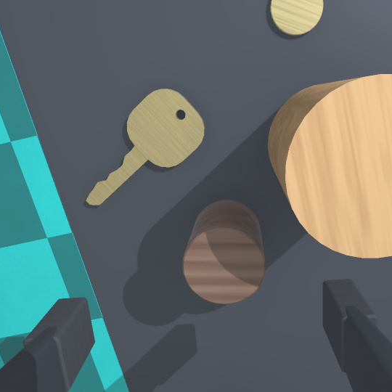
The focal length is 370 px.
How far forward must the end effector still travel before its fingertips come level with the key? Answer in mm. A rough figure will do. Approx. 56 millimetres.
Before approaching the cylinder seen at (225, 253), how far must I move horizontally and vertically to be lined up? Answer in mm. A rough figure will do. Slide 5 millimetres to the right and 9 millimetres up.
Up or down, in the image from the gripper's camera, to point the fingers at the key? Up, in its own frame.
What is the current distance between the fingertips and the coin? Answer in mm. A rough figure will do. Around 110 millimetres, I'd say.
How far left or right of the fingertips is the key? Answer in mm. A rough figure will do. 23 millimetres to the left.
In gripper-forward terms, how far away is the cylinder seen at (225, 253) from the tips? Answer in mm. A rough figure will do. The cylinder seen at (225, 253): 22 millimetres.
